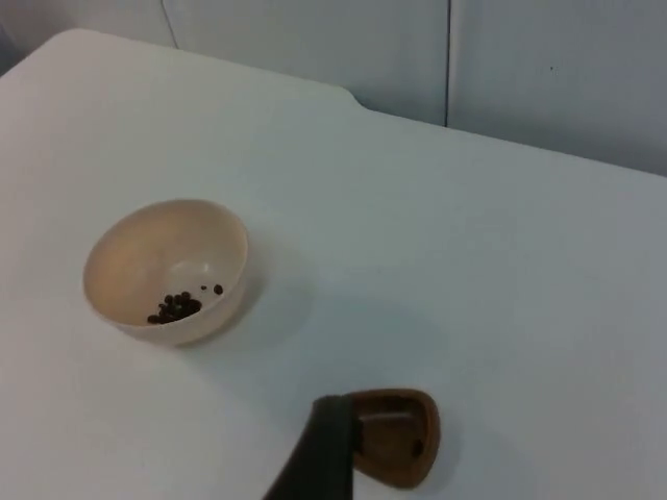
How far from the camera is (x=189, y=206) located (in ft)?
1.96

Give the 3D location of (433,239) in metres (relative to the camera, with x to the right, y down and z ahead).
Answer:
(0.099, -0.029, 0.622)

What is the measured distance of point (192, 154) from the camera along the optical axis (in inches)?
29.57

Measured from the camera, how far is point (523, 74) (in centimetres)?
65.9

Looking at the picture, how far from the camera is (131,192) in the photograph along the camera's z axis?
28.33 inches

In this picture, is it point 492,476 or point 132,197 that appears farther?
point 132,197

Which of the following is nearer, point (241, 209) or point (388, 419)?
point (388, 419)

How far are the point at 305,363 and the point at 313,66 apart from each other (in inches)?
16.31

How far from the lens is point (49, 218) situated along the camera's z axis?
0.71m

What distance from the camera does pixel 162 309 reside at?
597 millimetres

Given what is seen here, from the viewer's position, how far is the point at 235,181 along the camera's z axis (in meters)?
0.71

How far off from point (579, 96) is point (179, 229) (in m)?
0.42

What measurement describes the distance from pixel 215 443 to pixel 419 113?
1.512 feet

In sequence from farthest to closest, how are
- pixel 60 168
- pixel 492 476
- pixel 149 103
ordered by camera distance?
pixel 149 103 → pixel 60 168 → pixel 492 476

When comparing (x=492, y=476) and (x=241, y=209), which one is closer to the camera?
(x=492, y=476)

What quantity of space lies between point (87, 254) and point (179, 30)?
1.206 ft

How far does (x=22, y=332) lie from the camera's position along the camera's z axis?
1.989ft

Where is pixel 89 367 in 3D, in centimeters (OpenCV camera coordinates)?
(-21.7, 8.9, 57.2)

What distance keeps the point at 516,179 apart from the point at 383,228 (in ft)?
0.49

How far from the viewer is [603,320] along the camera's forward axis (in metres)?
0.54

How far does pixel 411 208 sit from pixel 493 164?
10.8 cm

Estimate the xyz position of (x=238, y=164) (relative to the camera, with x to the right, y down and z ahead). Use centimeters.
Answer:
(-10.8, -12.0, 73.0)

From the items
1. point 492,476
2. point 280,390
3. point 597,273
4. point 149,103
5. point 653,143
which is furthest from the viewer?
point 149,103
